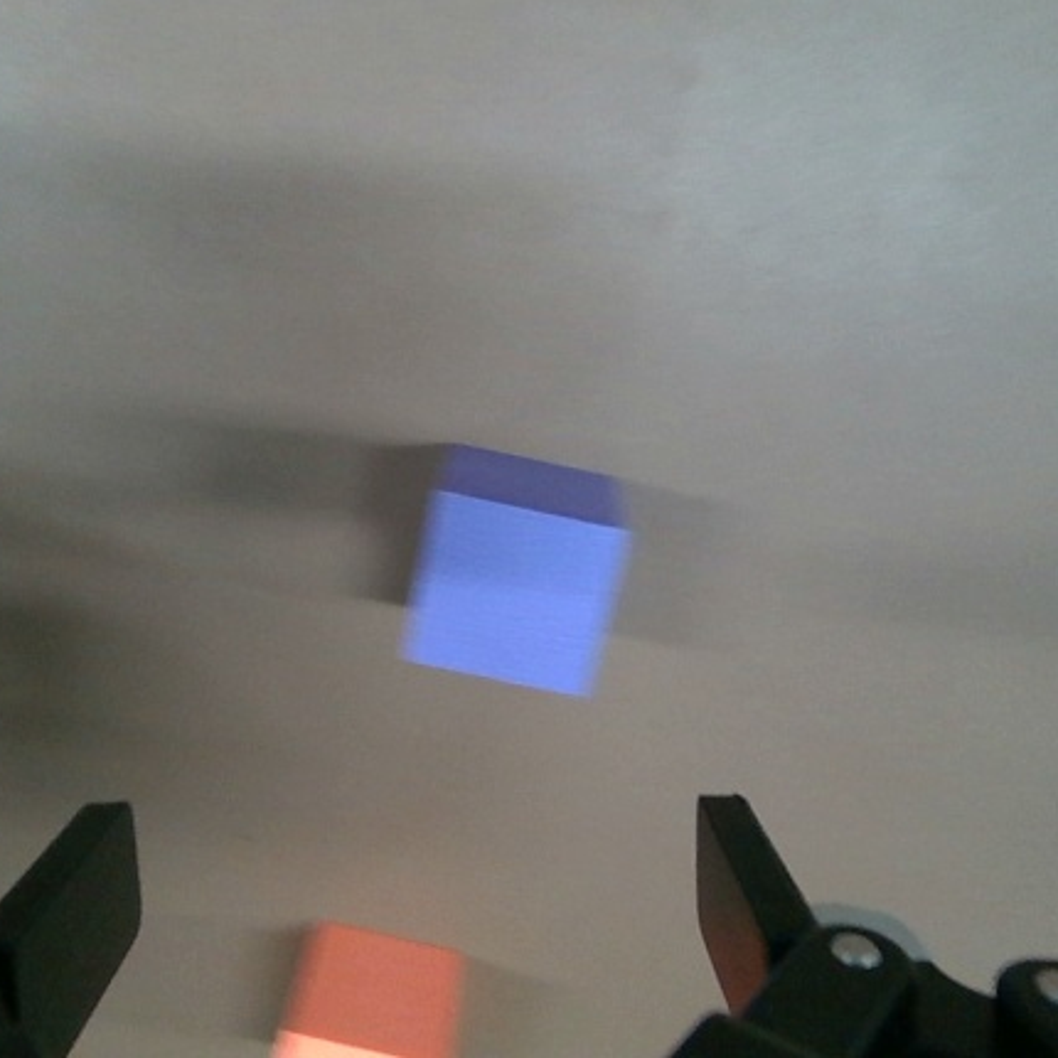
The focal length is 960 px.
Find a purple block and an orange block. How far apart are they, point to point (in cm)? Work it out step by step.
Purple block: pixel (522, 591), depth ~ 30.2 cm
Orange block: pixel (380, 992), depth ~ 39.0 cm
Gap in the image plane ~ 18.5 cm
Depth gap = 39.0 - 30.2 = 8.8 cm
Total distance = sqrt(gap in the image plane**2 + depth gap**2) = sqrt(18.5**2 + 8.8**2) = 20.5 cm
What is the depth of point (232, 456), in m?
0.358
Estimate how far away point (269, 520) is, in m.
0.365
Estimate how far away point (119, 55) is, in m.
0.320
